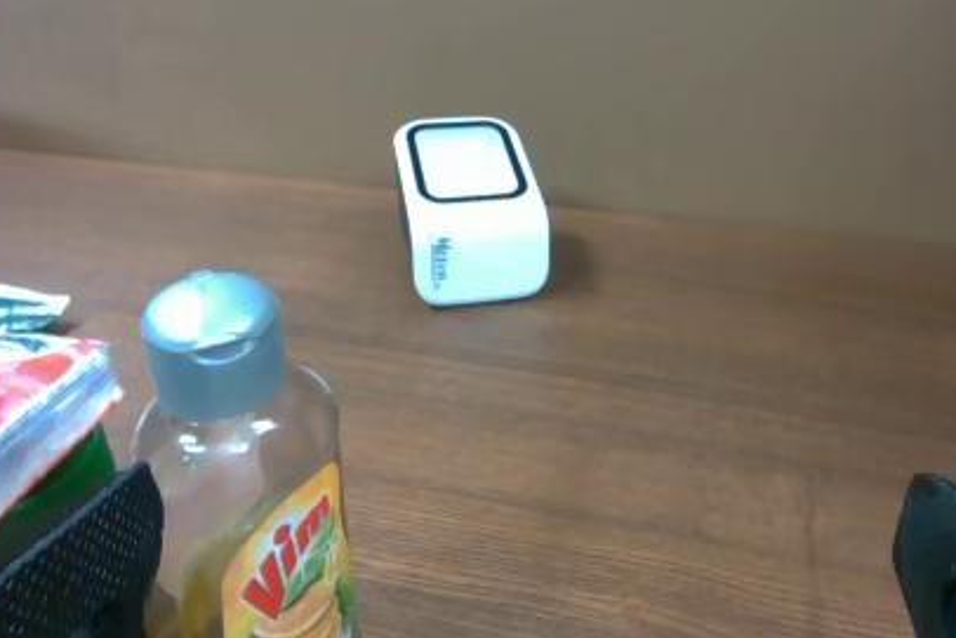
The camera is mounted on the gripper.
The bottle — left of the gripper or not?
Yes
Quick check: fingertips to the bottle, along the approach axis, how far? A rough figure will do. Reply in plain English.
Moving straight along its axis, the tool tip reaches the level of the bottle after 8 centimetres.
